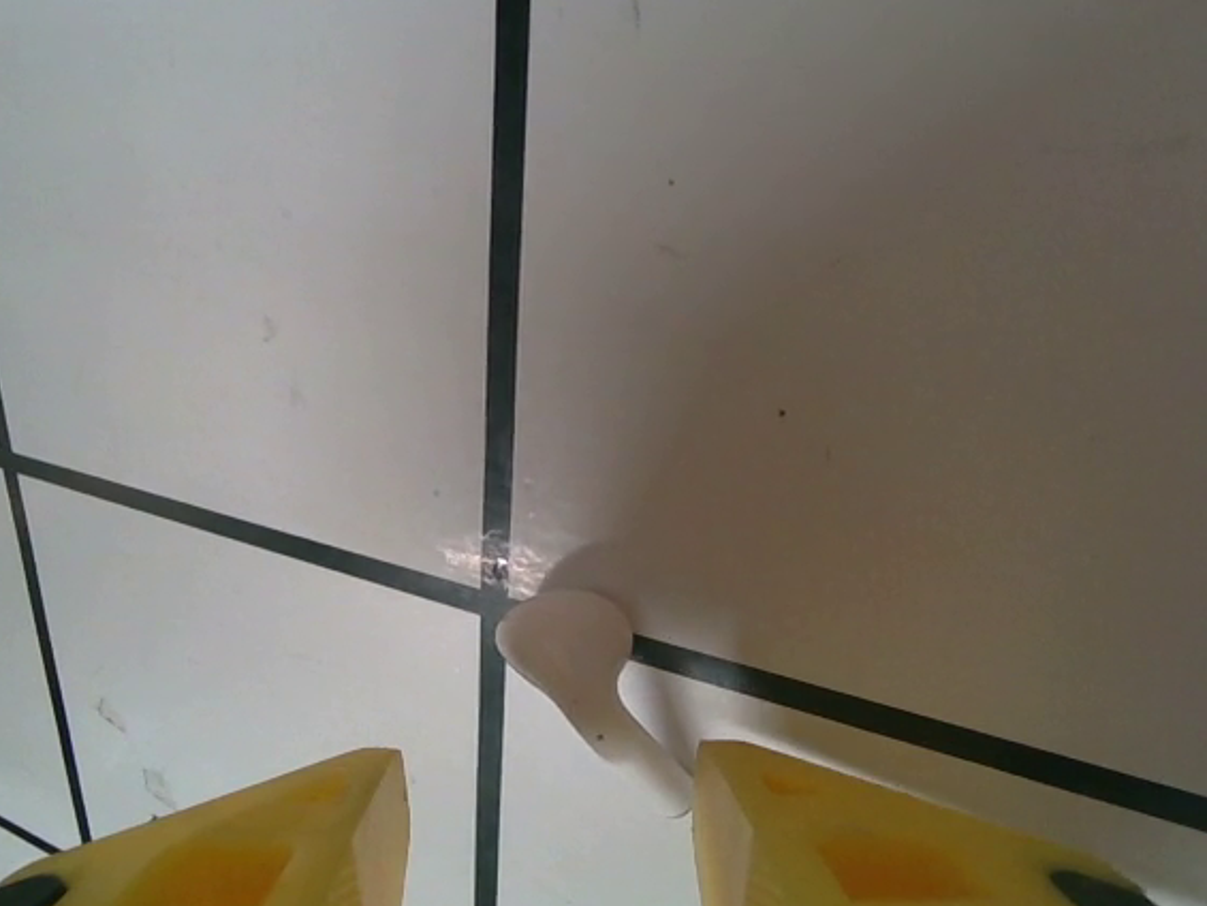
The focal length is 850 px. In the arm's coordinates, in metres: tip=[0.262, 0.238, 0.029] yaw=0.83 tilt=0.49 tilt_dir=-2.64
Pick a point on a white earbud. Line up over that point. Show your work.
White earbud: pixel (567, 642)
Spot straight below the gripper: (574, 755)
Gap right in the image ≈ -0.004 m
Gap up in the image ≈ 0.011 m
Image right, in the arm's axes = (cos(yaw), sin(yaw)) = (cos(0.83), sin(0.83)) = (0.675, 0.738)
Image up, in the arm's axes = (-sin(yaw), cos(yaw)) = (-0.738, 0.675)
Move = gap right × image right + gap up × image up = -0.004 × (0.675, 0.738) + 0.011 × (-0.738, 0.675) = (-0.011, 0.004) m
New position = tip + move = (0.262, 0.238) + (-0.011, 0.004) = (0.251, 0.242) m
Length of the move = √((-0.011)² + 0.004²) = 0.012 m
Lined up before moving (within 0.02 m)? 0.012 < 0.02, so yes
